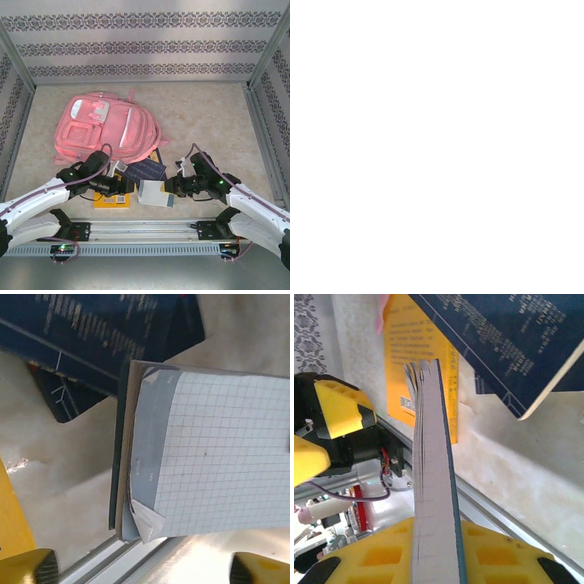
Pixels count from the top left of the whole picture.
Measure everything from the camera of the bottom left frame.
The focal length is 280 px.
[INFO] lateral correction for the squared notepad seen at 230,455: right
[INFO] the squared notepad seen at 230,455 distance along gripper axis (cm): 6.2
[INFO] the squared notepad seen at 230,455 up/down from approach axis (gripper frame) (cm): 1.3 up
